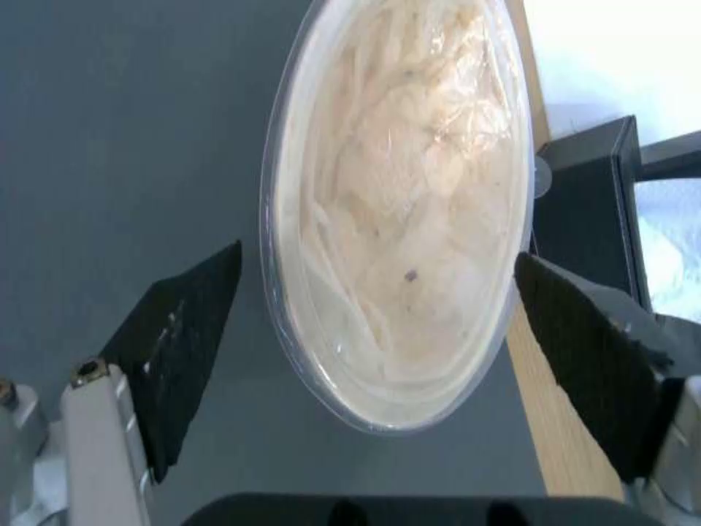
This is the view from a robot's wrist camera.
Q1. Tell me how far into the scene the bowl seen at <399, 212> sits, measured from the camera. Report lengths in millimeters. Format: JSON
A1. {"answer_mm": 182}

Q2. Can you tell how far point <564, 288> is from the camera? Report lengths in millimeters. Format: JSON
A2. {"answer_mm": 101}

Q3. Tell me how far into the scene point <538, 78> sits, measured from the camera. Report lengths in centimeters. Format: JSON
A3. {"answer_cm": 44.9}

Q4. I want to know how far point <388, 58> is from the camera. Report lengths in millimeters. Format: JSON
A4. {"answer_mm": 167}

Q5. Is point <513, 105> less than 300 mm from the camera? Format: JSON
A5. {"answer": true}

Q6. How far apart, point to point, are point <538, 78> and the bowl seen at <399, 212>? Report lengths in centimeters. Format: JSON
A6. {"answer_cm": 37.7}

